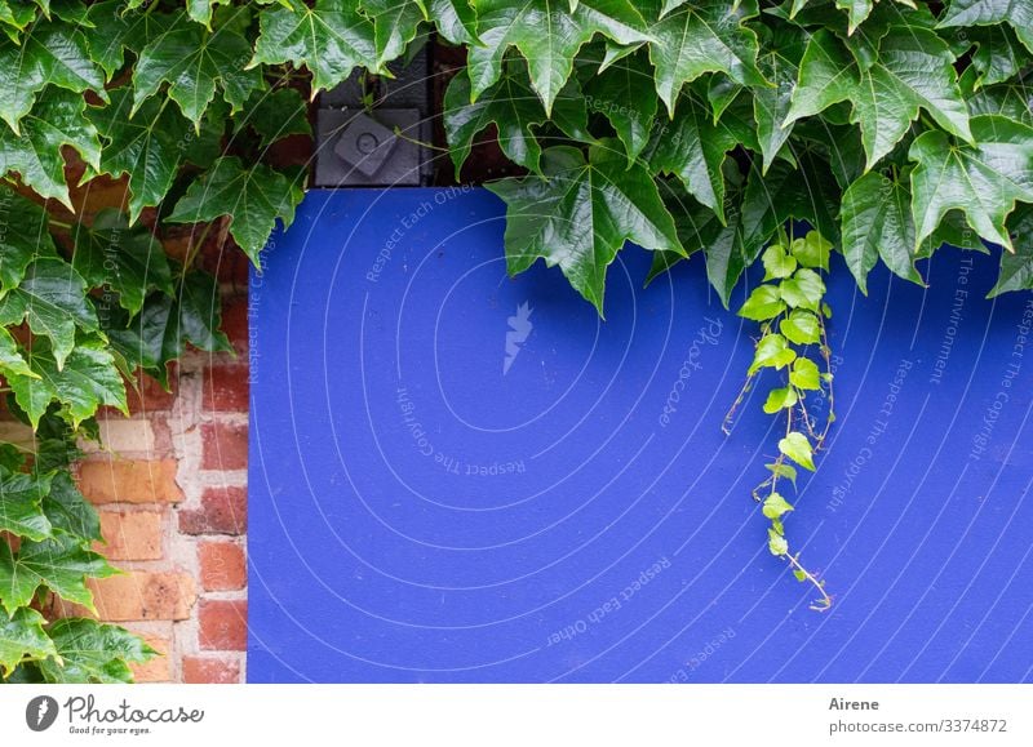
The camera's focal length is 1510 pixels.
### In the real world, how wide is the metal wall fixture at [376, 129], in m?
Roughly 0.17 metres

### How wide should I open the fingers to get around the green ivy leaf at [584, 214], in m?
Roughly 0.19 metres

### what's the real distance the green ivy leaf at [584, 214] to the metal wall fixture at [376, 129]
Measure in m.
Roughly 0.29 metres

